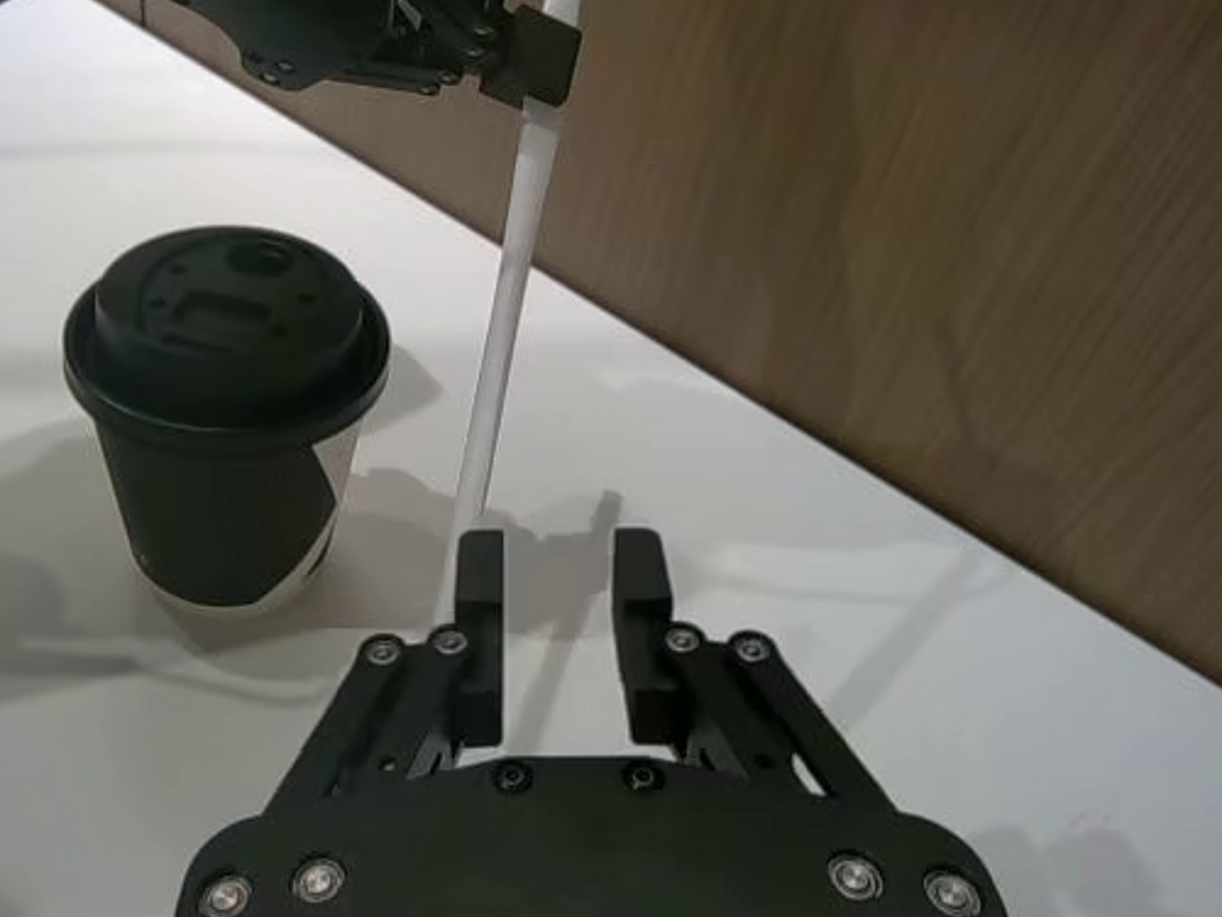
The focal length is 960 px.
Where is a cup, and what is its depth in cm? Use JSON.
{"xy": [226, 348], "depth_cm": 24.8}
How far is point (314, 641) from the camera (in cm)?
30.8
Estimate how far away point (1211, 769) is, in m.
0.330
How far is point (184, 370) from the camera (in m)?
0.242
